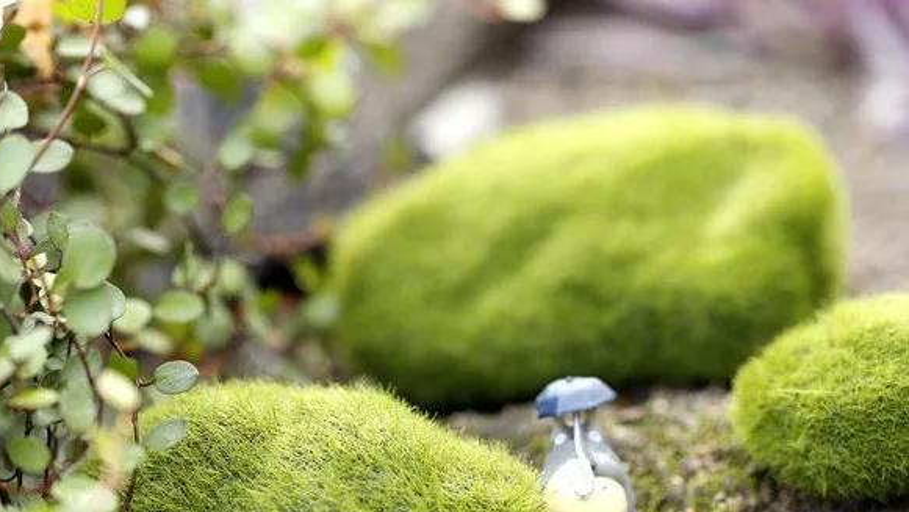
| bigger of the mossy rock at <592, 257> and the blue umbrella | The mossy rock |
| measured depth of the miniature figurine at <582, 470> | 26 cm |
